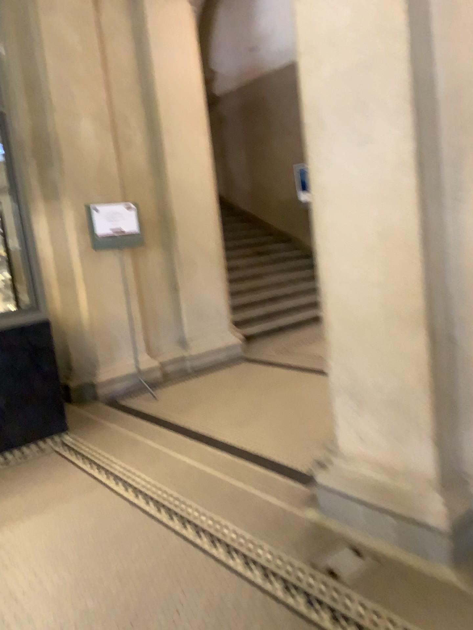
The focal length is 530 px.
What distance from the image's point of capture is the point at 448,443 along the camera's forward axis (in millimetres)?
2098

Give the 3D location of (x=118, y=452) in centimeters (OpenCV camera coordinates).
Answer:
(-84, 98, 371)

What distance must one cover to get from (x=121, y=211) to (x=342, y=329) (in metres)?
3.03

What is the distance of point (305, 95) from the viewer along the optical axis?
7.52ft

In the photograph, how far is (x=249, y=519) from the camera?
2637 mm

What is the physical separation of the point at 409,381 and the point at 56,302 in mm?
3729

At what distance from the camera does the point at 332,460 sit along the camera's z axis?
8.33ft

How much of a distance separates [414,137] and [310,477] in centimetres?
192

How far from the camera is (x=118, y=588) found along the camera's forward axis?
2215 mm

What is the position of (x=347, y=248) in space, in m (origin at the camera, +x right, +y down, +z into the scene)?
(0.47, -0.28, 2.26)

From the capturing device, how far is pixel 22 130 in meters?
4.00

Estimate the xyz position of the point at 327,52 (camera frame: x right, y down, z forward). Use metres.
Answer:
(0.37, -1.07, 2.17)

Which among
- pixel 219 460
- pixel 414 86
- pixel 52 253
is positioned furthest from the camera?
pixel 52 253

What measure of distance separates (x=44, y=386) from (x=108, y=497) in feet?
4.47

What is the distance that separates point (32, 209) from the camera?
4117 mm

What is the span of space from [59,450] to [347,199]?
2865mm

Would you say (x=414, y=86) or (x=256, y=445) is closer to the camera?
(x=414, y=86)

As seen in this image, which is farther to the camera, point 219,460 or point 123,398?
point 123,398

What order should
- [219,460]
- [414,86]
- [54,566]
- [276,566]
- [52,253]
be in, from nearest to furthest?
[414,86], [276,566], [54,566], [219,460], [52,253]

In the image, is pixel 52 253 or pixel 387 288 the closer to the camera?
pixel 387 288

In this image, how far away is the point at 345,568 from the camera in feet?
7.13

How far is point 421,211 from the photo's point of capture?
1.98 m

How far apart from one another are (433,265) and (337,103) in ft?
2.53
